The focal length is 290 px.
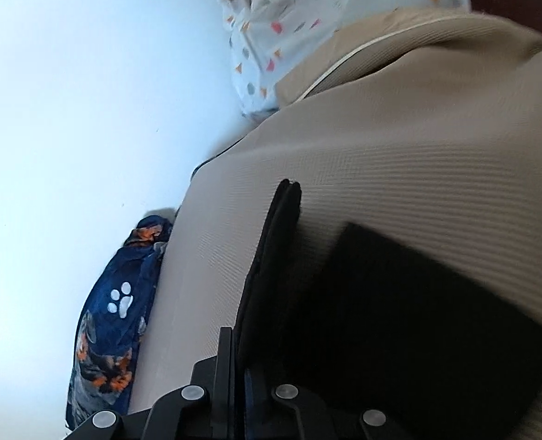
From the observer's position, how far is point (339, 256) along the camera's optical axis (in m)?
0.151

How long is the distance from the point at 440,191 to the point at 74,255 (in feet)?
2.342

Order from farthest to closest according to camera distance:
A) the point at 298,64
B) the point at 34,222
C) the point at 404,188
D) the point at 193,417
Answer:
the point at 34,222
the point at 298,64
the point at 404,188
the point at 193,417

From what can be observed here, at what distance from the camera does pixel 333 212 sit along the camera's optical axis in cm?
17.1

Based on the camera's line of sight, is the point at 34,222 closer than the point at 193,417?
No

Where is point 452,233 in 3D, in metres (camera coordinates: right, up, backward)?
(0.075, -0.003, -0.101)

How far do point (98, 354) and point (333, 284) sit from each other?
1.826ft

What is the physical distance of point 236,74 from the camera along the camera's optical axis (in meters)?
0.651

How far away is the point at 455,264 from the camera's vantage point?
3.75 inches

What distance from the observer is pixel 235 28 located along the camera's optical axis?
58.0 centimetres

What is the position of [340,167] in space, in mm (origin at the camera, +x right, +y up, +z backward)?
(46, 35, -182)

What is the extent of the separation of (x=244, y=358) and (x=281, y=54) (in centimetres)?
53.8

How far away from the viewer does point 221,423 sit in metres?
0.063

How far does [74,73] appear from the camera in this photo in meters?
0.509

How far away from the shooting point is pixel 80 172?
553mm

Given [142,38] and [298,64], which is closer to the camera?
[298,64]

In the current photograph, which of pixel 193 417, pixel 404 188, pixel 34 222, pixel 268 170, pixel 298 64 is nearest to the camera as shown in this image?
pixel 193 417

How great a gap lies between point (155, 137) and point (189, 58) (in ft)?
0.758

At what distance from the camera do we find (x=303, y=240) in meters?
0.182

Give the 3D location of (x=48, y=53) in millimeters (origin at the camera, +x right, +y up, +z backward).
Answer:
(-526, 456, -465)

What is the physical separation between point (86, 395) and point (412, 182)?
2.361 feet

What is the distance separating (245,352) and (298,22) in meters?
0.536

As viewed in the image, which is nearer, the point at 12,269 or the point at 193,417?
the point at 193,417
